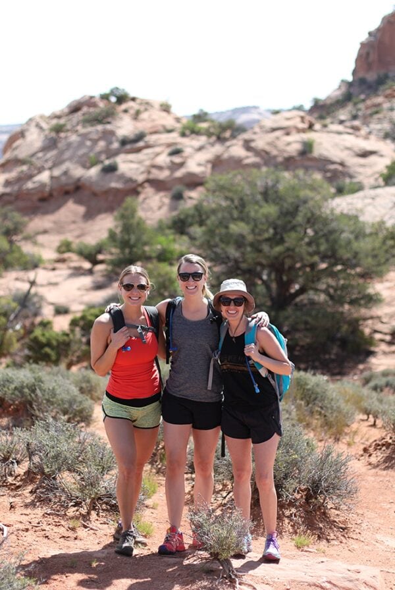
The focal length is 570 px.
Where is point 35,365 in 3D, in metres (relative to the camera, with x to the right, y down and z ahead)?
(-2.65, 1.15, 9.23)

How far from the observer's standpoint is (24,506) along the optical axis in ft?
14.3

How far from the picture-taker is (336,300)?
16703mm

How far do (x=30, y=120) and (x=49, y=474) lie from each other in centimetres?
5176

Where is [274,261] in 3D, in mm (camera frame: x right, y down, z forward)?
(2327, -1000, 17031)

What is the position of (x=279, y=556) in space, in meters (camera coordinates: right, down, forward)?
(0.52, 1.65, 3.58)

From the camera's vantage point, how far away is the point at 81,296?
947 inches

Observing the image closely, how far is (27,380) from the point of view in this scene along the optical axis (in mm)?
7016

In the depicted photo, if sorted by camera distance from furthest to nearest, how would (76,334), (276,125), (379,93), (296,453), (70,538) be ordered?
1. (379,93)
2. (276,125)
3. (76,334)
4. (296,453)
5. (70,538)

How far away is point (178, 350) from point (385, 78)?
228 feet

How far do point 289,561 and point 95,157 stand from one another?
40641mm

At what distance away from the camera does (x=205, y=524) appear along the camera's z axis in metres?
3.38

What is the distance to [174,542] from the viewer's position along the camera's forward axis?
3617 mm

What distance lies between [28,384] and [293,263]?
11.4 meters

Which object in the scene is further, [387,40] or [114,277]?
[387,40]

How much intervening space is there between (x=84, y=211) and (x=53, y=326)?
19785 mm

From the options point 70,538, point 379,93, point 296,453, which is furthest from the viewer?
point 379,93

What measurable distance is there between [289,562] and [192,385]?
4.27 feet

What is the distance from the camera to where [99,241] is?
2905 centimetres

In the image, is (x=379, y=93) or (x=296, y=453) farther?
(x=379, y=93)

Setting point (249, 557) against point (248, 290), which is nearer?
point (249, 557)

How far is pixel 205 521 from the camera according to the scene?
3408 millimetres

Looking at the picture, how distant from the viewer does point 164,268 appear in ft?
63.6
